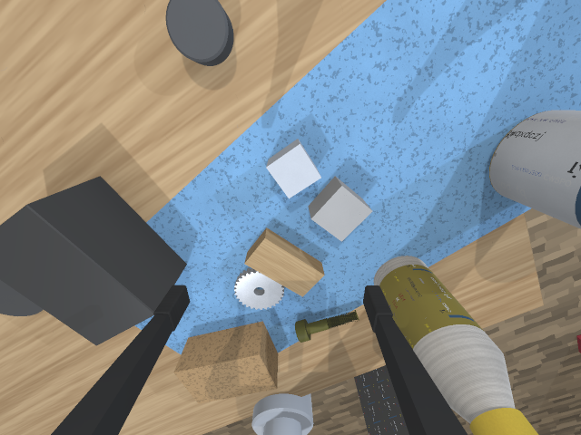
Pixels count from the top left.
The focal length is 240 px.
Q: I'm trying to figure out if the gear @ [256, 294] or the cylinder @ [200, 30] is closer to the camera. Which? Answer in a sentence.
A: The cylinder is nearer.
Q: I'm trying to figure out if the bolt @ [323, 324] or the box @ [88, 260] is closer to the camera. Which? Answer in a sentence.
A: The box is nearer.
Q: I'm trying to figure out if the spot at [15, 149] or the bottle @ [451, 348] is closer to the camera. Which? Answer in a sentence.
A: The bottle @ [451, 348] is nearer.
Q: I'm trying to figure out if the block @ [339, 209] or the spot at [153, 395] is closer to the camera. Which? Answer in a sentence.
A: The block @ [339, 209] is nearer.
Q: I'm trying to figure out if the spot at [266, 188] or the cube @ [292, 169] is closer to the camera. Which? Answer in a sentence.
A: The cube @ [292, 169] is nearer.
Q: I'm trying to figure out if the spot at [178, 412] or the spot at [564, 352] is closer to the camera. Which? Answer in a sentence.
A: The spot at [178, 412] is nearer.
